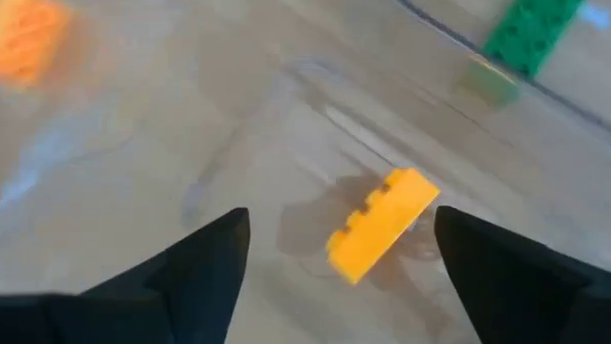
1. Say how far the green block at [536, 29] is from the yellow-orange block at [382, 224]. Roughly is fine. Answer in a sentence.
Measured point to point, the green block at [536, 29] and the yellow-orange block at [382, 224] are 6in apart.
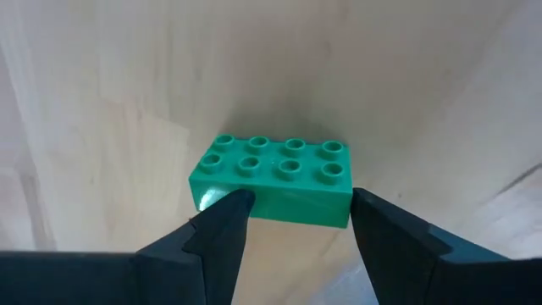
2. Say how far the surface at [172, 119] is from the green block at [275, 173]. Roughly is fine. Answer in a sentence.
Measured point to point, the surface at [172, 119] and the green block at [275, 173] are 2in apart.
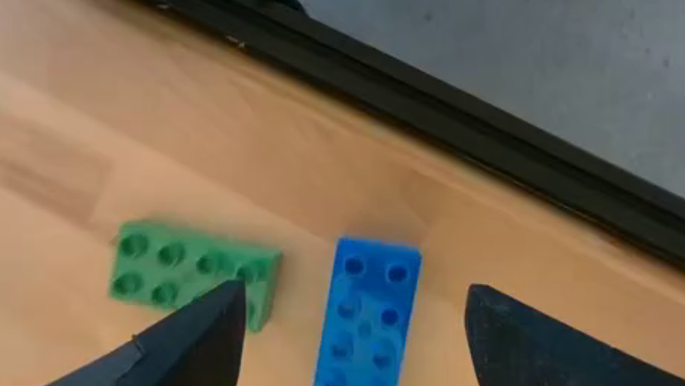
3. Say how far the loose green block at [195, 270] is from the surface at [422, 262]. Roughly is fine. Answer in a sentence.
Measured point to point, the loose green block at [195, 270] and the surface at [422, 262] are 4in apart.
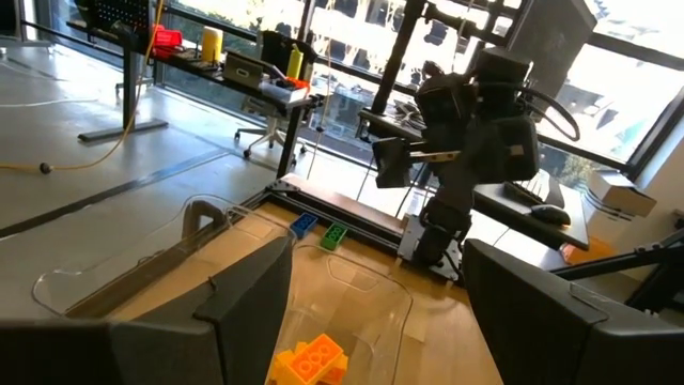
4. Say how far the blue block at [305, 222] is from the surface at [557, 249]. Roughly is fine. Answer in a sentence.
Measured point to point, the blue block at [305, 222] and the surface at [557, 249] are 29in apart.
